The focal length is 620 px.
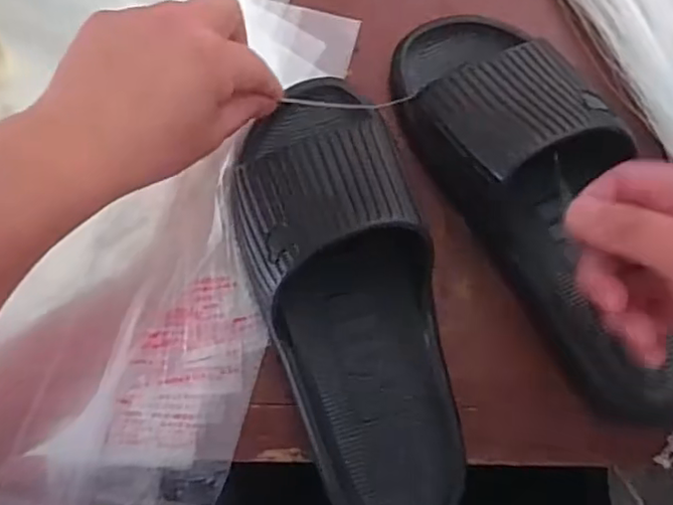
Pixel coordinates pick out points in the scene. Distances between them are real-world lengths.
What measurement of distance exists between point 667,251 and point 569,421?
143mm

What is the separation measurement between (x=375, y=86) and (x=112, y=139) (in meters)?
0.206

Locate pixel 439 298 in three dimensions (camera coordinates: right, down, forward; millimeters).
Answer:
(65, 29, 397)

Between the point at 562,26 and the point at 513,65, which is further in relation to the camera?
the point at 562,26

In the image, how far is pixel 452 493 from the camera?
34.8 centimetres

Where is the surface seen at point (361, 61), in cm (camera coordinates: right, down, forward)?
(1.7, -13.1, 43.3)

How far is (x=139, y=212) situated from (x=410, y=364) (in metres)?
0.190

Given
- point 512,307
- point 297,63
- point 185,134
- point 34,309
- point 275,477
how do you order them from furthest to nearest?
1. point 275,477
2. point 297,63
3. point 512,307
4. point 34,309
5. point 185,134

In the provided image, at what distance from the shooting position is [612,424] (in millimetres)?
378

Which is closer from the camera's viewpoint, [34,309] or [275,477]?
[34,309]

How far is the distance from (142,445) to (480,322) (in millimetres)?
220

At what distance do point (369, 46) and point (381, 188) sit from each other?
0.371 ft

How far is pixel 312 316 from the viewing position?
367 mm

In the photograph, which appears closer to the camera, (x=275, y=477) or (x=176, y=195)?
(x=176, y=195)

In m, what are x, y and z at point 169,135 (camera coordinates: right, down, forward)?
(-0.080, -0.056, 0.298)

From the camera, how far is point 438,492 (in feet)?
1.136

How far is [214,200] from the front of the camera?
15.78 inches

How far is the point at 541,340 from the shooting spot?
0.388 meters

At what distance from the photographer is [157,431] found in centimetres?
36.7

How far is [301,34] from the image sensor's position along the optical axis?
43.8 centimetres

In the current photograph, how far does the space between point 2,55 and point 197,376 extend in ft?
0.938

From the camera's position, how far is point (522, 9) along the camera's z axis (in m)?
0.440

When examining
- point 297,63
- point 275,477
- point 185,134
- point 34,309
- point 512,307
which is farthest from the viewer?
point 275,477
